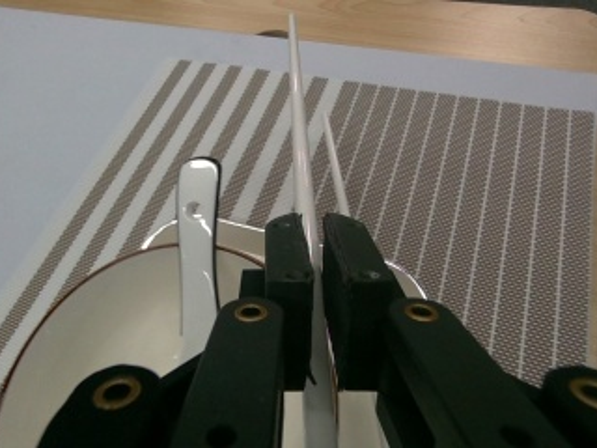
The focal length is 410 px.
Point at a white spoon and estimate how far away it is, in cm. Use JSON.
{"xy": [196, 243], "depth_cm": 15.0}
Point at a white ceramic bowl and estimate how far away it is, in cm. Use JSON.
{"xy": [94, 359], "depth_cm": 16.0}
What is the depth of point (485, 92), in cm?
25.8
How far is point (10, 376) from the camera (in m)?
0.14
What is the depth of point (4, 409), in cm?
13.9
